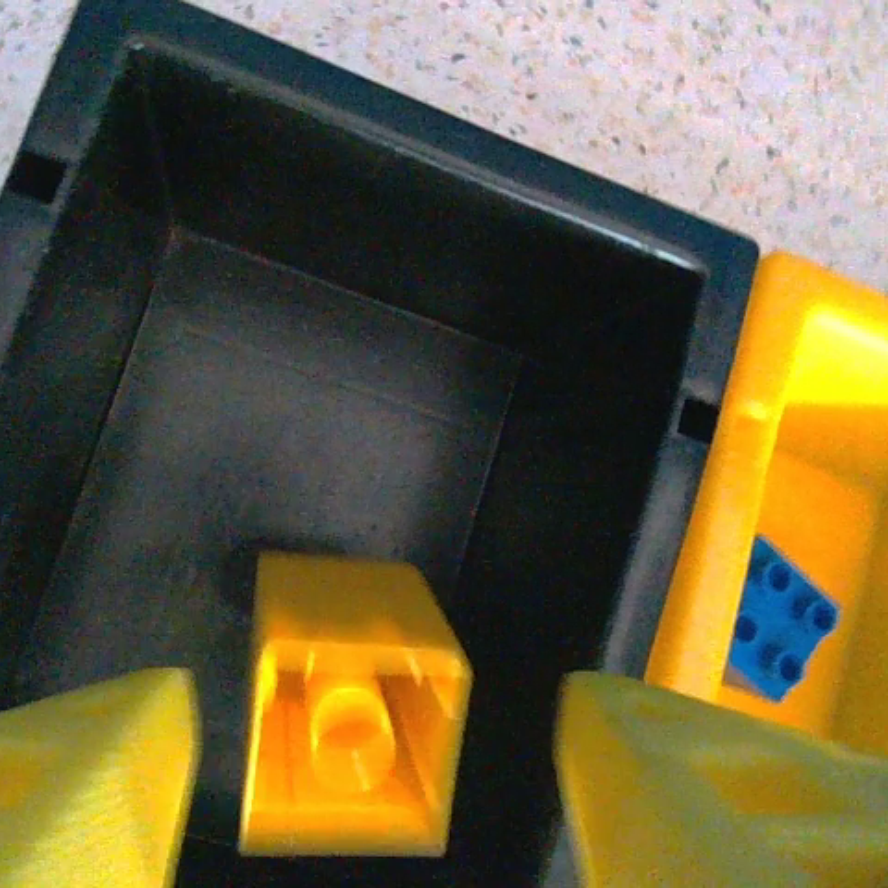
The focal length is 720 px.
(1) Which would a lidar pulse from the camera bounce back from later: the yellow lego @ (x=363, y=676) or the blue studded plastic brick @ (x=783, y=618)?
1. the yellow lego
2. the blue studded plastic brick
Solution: 2
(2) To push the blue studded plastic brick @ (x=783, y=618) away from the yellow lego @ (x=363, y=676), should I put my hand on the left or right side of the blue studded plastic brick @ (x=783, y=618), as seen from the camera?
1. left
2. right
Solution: 1
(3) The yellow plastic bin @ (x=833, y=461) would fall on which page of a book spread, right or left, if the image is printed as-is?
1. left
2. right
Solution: 2
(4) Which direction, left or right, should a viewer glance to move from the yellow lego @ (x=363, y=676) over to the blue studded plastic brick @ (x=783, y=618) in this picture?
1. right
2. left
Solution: 1
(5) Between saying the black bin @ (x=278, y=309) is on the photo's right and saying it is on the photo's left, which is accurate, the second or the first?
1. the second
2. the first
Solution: 1
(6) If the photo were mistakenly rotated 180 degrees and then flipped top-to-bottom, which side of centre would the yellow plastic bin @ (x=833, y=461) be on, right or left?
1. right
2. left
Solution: 2
